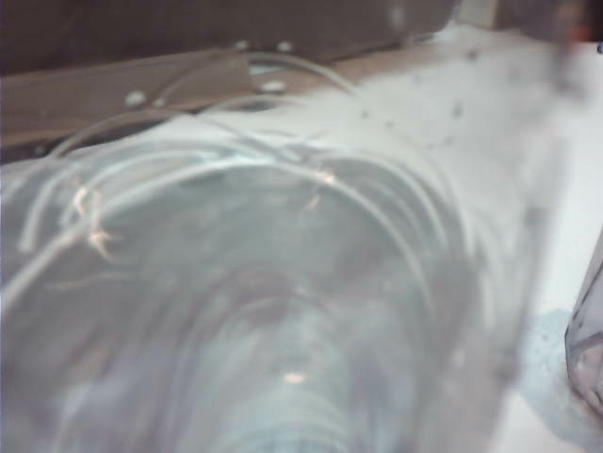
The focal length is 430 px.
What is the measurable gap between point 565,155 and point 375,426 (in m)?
0.327

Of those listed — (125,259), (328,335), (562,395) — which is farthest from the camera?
(125,259)

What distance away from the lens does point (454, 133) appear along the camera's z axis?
1.464 ft

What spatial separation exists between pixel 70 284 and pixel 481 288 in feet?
0.833

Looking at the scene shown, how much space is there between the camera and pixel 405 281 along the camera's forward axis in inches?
10.58

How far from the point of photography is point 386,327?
0.782 ft

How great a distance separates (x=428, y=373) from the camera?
21.2 centimetres

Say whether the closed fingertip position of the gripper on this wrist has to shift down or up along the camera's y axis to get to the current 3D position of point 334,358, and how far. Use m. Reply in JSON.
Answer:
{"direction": "down", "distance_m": 0.027}

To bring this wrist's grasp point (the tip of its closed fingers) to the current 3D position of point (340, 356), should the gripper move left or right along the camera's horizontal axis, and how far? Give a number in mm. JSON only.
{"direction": "right", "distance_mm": 25}

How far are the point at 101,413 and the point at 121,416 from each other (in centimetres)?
1.1

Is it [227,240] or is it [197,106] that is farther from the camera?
[197,106]

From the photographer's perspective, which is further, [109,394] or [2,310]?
[2,310]

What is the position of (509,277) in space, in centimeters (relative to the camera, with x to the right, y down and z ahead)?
(12.5, 3.1, 26.9)

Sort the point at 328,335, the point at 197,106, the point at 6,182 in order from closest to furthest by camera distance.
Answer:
1. the point at 328,335
2. the point at 6,182
3. the point at 197,106

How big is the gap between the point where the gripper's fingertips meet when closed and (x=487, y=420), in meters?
0.129

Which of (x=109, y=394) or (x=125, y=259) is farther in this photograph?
(x=125, y=259)

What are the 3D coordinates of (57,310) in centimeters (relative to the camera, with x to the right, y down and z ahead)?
(-14.6, 4.8, 24.9)

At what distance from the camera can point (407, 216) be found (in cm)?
32.3

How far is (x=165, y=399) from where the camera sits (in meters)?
0.195

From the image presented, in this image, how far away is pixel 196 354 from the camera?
222 millimetres

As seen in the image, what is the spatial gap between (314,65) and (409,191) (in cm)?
37.5

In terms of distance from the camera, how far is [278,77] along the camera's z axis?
0.599m

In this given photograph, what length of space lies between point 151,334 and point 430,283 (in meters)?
0.167

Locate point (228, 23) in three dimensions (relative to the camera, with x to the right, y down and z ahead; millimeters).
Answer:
(-108, -272, 572)

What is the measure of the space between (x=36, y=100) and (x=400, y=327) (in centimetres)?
46.6

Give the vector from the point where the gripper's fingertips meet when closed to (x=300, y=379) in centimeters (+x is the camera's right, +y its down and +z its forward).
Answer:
(0.5, 3.4, 10.9)

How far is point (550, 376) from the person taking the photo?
0.198 m
